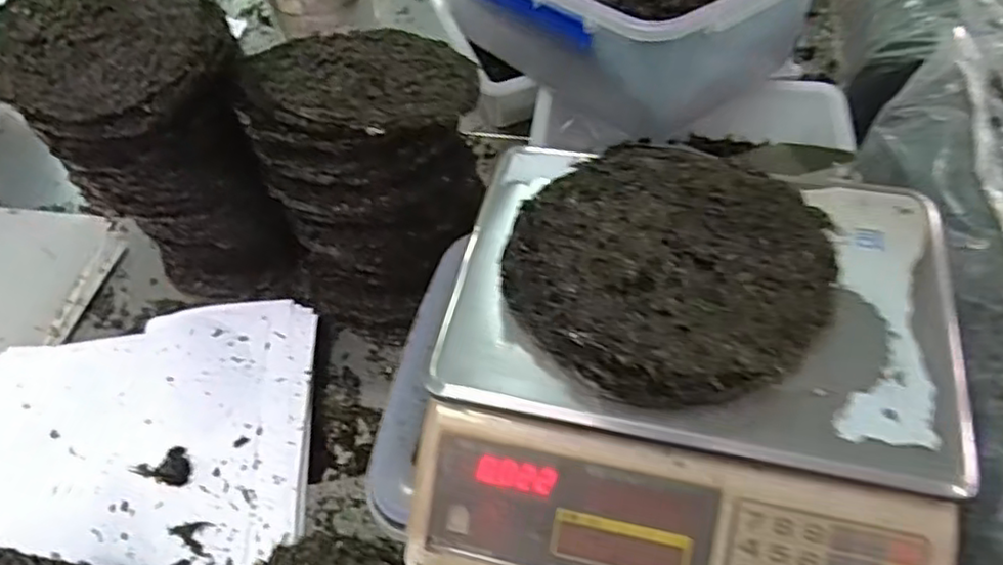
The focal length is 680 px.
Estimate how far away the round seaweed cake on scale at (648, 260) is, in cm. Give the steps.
Opposite edges: (499, 271), (838, 271)
Physical size ≈ 22.7 cm
Size in pixels = 838 − 499 = 339 px
Depth = focal length × physical size ÷ size in pixels = 680 × 22.7 ÷ 339 = 45.5 cm
